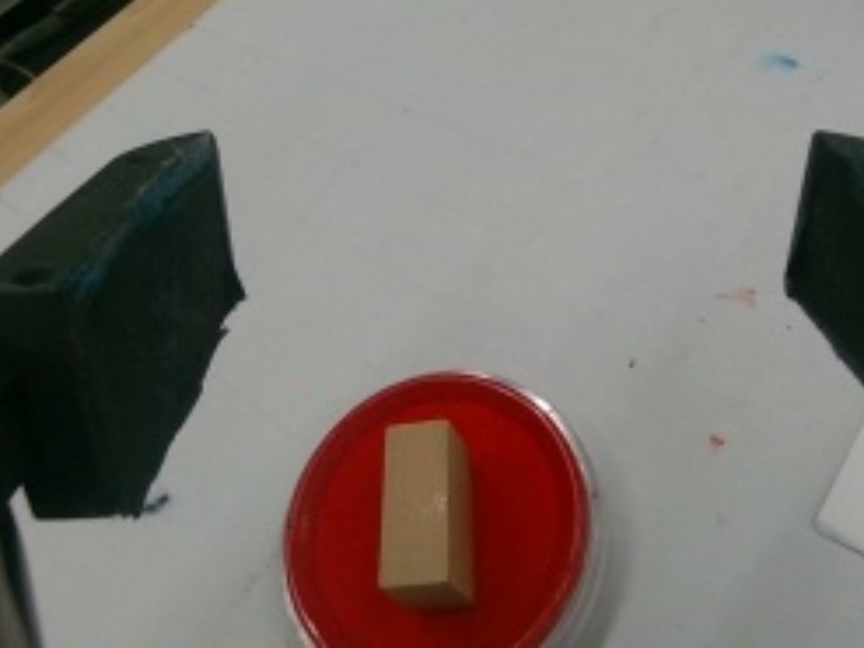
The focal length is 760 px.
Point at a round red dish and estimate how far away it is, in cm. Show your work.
Pixel: (529, 485)
Endpoints: (292, 509), (589, 509)
Span in pixels = 589 − 292 = 297 px
Physical span ≈ 7.4 cm
Depth = focal length × physical span ÷ span in pixels = 760 × 7.4 ÷ 297 = 18.9 cm
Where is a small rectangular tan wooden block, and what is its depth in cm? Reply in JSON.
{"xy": [428, 481], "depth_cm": 16.2}
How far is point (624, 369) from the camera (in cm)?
20.7
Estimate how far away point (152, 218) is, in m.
0.08
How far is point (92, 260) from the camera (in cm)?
7.3
